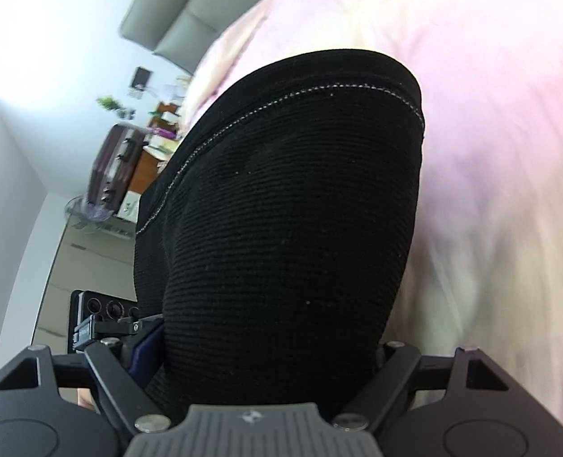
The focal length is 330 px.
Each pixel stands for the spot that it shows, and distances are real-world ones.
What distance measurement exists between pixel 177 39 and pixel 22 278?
2.696 meters

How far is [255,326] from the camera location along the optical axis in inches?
3.60

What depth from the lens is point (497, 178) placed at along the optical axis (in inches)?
7.42

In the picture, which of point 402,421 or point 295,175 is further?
point 295,175

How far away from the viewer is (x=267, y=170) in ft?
0.347

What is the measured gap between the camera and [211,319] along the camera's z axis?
0.312 feet

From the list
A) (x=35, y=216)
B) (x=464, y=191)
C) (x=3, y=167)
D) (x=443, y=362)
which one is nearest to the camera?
(x=443, y=362)

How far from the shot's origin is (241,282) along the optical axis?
0.095 m

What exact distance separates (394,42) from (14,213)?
3149 millimetres

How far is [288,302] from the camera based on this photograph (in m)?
0.091

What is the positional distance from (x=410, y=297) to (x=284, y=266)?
6.12 inches

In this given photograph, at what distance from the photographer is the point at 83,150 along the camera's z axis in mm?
2186

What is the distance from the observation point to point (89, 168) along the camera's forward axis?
2.385 m

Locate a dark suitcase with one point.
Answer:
[113,169]

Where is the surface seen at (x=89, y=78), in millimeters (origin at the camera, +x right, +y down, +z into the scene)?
(-1090, -894, 1599)

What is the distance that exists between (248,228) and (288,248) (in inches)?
0.55

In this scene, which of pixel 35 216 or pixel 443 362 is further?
pixel 35 216

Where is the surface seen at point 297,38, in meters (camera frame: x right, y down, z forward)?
(0.034, -0.340, 0.539)

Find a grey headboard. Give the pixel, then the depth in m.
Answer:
[176, 4], 1.050 m
